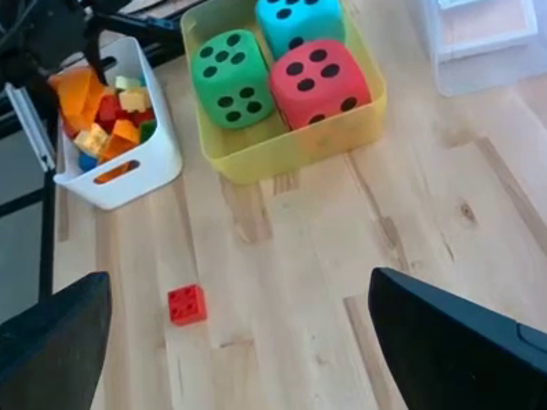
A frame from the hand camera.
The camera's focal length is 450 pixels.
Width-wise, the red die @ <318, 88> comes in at 8.0 cm.
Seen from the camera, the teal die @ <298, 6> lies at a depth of 48.2 cm.
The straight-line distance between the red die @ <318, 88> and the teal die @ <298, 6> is 12.5 cm.
